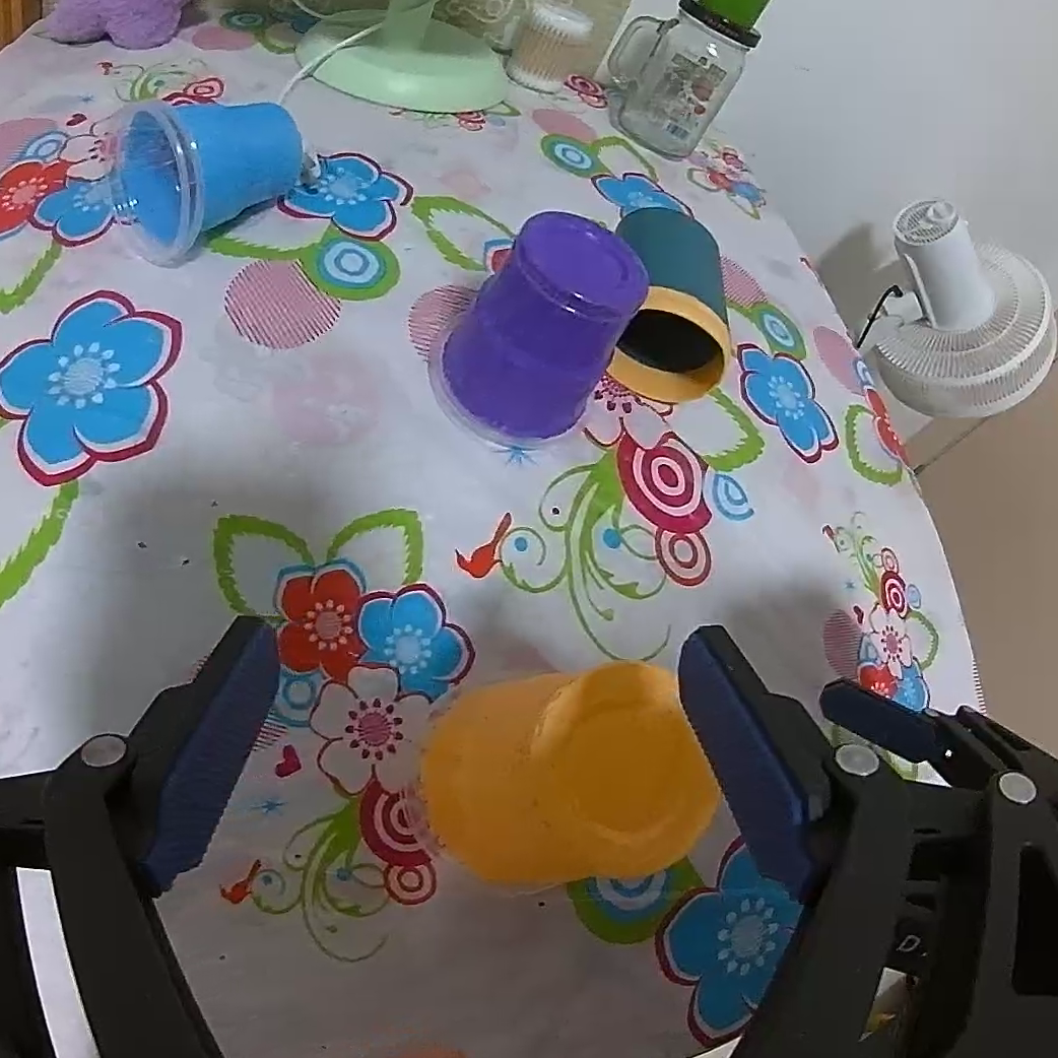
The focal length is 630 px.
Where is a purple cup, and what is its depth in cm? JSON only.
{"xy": [539, 330], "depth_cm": 21.9}
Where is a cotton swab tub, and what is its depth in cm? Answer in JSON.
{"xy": [549, 46], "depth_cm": 44.2}
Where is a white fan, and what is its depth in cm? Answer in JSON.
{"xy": [966, 310], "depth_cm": 57.4}
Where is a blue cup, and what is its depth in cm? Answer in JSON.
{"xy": [209, 178], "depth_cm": 22.9}
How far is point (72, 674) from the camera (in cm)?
16.4
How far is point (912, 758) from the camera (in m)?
0.178
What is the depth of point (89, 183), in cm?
27.3
